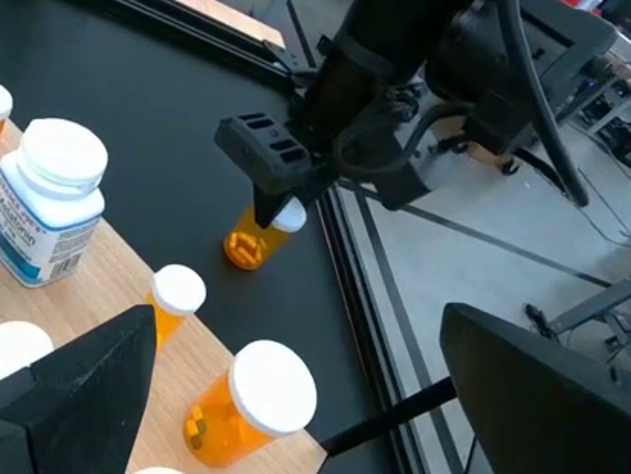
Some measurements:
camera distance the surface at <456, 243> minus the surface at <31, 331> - 2557 mm.
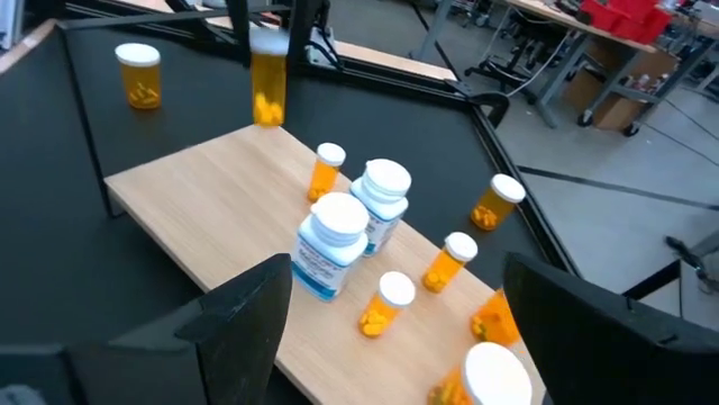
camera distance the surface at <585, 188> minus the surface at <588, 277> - 634 mm.
